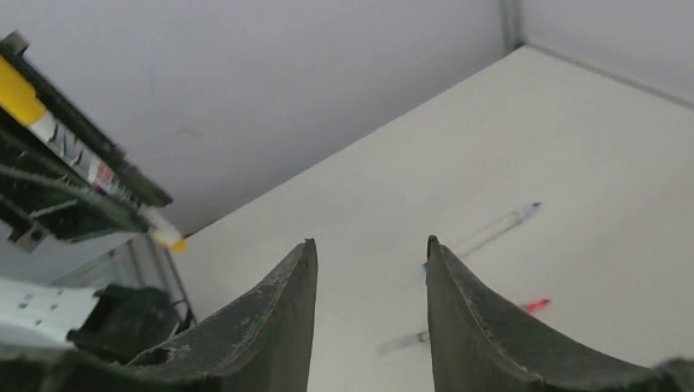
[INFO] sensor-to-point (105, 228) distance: 27.5 cm
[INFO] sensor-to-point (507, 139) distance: 75.6 cm
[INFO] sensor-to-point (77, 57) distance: 68.0 cm
